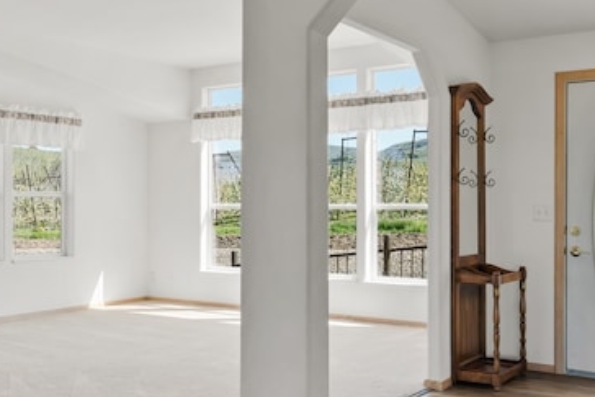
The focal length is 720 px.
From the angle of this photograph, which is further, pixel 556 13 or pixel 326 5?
pixel 556 13

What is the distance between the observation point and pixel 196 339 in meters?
6.11

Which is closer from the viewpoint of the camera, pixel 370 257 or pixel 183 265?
pixel 370 257

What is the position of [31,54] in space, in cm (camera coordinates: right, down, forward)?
(-246, -133, 665)

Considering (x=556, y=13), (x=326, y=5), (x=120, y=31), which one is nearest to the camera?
(x=326, y=5)

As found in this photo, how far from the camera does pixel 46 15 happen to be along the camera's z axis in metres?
5.86

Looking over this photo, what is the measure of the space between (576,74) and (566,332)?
1.72 meters

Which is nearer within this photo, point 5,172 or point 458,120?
point 458,120

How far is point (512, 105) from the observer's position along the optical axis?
16.6 ft

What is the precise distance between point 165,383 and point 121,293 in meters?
3.84

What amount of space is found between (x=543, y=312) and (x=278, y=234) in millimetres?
2745

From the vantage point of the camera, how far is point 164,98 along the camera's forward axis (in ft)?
26.0

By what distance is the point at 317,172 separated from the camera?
2.88m

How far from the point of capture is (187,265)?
831 cm

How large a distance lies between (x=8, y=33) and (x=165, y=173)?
2.62 metres

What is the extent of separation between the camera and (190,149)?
827 cm

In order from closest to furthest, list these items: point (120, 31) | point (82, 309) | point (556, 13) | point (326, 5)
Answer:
1. point (326, 5)
2. point (556, 13)
3. point (120, 31)
4. point (82, 309)

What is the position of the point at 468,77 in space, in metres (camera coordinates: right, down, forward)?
(1.12, -0.79, 4.73)

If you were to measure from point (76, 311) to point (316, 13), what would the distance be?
571 centimetres

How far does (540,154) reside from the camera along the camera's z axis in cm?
494

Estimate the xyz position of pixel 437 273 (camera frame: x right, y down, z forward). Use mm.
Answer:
(862, 464, 4444)

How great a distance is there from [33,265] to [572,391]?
5194mm

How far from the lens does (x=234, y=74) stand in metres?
7.93
